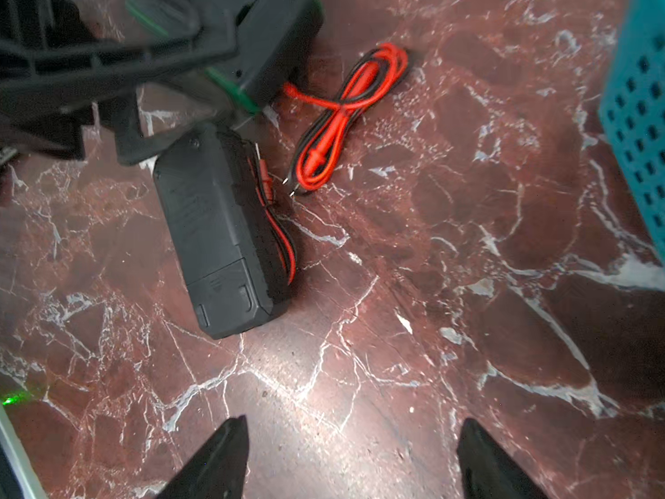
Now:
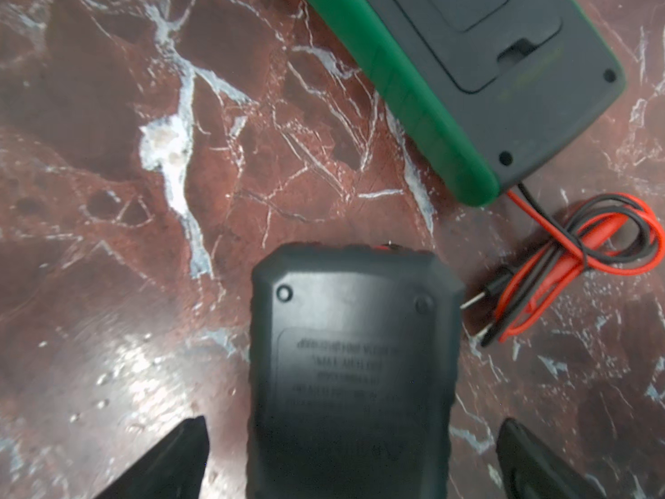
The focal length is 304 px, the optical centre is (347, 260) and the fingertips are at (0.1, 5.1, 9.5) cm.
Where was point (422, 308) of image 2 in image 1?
[196, 149]
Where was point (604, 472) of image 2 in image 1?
[448, 231]
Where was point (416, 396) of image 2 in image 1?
[208, 186]
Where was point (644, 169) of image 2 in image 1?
out of view
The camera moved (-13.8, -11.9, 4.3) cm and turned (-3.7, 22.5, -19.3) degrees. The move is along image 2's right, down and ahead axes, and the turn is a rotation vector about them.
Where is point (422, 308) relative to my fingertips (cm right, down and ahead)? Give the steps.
In image 1: (196, 149)
Lens distortion: small
With the camera's turn undone = (196, 149) rotated by (3.7, -22.5, 19.3) degrees = (67, 1)
Disparity in x = 67 - 422 = -355 px
Pixels from centre = 67 - 347 = -280 px
Depth = (focal length · move right - pixels from centre · move ahead) / disparity = (304 · (-13.8) - (-280) · 4.3) / (-355) = (-4195.2 - (-1204)) / (-355) = -2991.2 / (-355) = 8.4 cm
Right of the camera = (x - centre x) · depth / focal length = (422 - 347) · 8.4 / 304 = 2.1 cm
Down from the camera = (y - centre y) · depth / focal length = (308 - 260) · 8.4 / 304 = 1.3 cm
From the fingertips = (right, down, depth) - fingertips = (2.1, 1.3, 8.4) - (0.1, 5.1, 9.5) = (2.0, -3.8, -1.1) cm
Between the fingers? no
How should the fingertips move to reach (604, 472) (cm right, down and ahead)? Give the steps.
In image 1: (448, 231)
Lens distortion: small
With the camera's turn undone = (448, 231) rotated by (3.7, -22.5, 19.3) degrees = (334, 227)
Disparity in x = 334 - 604 = -270 px
Pixels from centre = 334 - 347 = -13 px
Depth = (focal length · move right - pixels from centre · move ahead) / disparity = (304 · (-13.8) - (-13) · 4.3) / (-270) = (-4195.2 - (-55.9)) / (-270) = -4139.3 / (-270) = 15.3 cm
Right of the camera ≈ 13.0 cm
Down from the camera ≈ 10.0 cm
From the fingertips = (right, down, depth) - fingertips = (13.0, 10.0, 15.3) - (0.1, 5.1, 9.5) = (12.9, 4.9, 5.8) cm
Between the fingers? no
